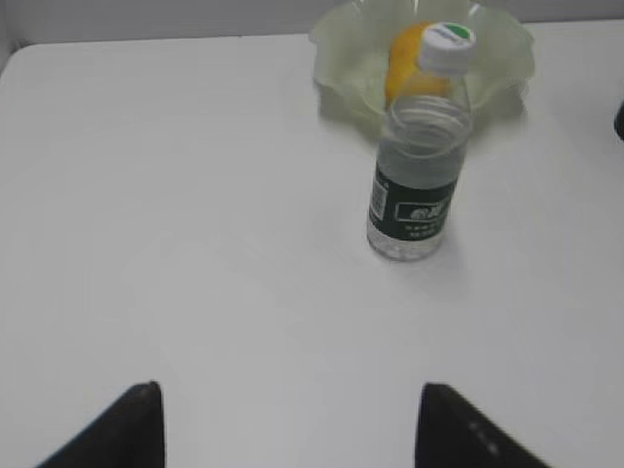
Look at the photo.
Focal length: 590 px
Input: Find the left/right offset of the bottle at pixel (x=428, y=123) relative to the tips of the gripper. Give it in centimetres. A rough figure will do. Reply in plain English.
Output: The horizontal offset in the image from the tool tip to the bottle at pixel (x=428, y=123) is 9 cm to the right.
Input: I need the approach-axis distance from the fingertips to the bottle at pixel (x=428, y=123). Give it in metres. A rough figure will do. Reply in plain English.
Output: The gripper's remaining advance to be level with the bottle at pixel (x=428, y=123) is 0.27 m.
